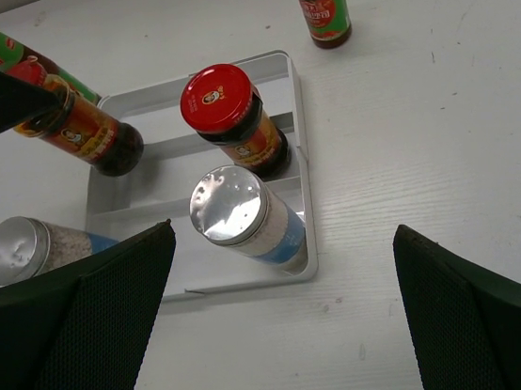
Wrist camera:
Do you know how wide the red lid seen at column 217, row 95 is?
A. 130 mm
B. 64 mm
B

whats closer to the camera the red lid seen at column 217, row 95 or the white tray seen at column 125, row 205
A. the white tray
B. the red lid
B

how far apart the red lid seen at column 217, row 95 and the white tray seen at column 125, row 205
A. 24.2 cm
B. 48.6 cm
A

